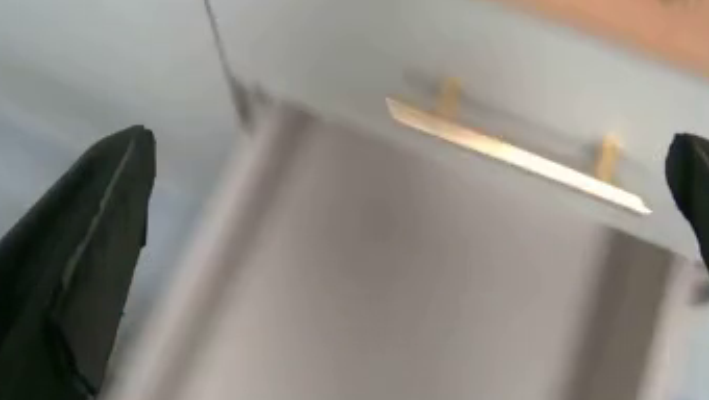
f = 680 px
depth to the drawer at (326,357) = 25 inches
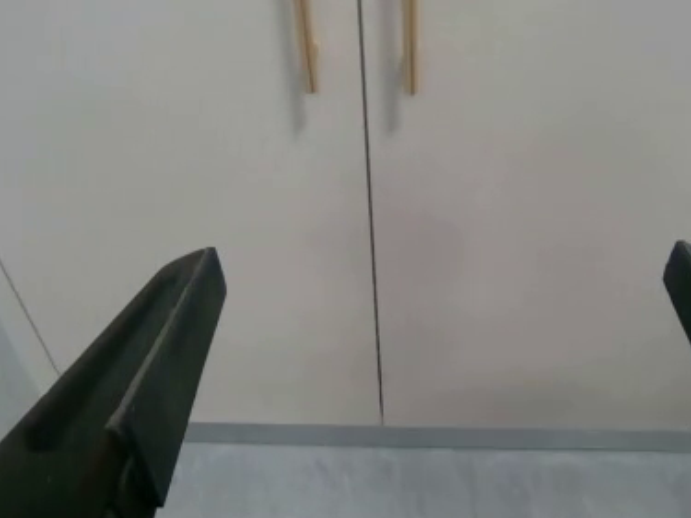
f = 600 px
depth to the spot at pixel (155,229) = 25 inches
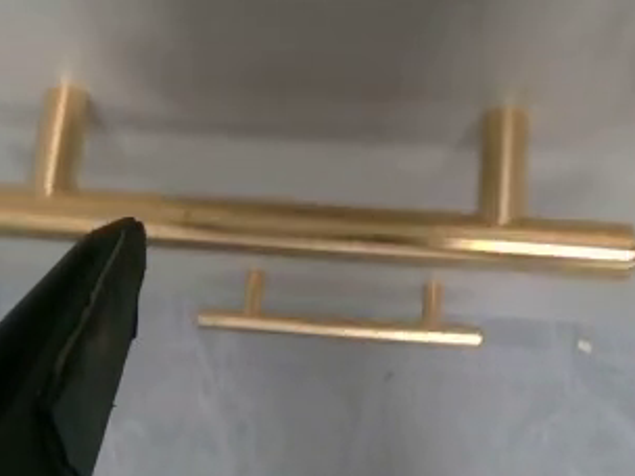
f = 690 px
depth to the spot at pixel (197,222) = 7 inches
